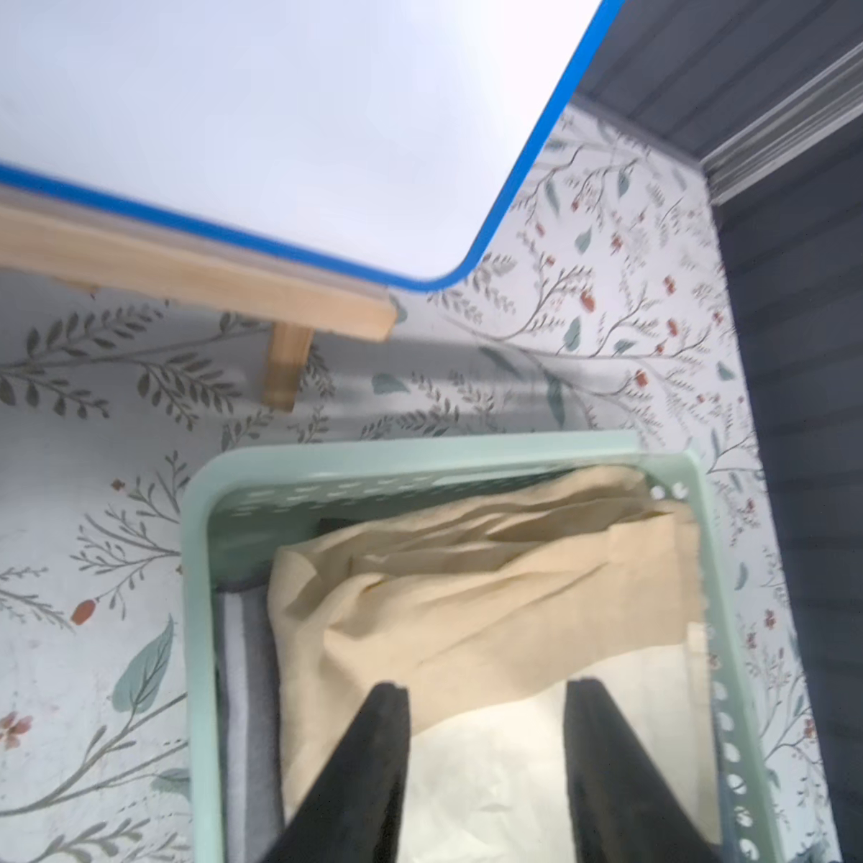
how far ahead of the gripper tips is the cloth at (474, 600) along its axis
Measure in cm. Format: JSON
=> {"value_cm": 7.3}
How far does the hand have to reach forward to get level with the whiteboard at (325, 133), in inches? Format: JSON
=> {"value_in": 3.7}
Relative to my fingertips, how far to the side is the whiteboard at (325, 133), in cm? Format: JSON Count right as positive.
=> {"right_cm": -4.4}
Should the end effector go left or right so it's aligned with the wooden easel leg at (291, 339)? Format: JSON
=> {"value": "left"}
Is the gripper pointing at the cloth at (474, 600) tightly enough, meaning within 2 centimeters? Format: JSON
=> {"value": false}
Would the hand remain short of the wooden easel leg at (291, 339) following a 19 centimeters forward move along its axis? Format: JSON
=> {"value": false}
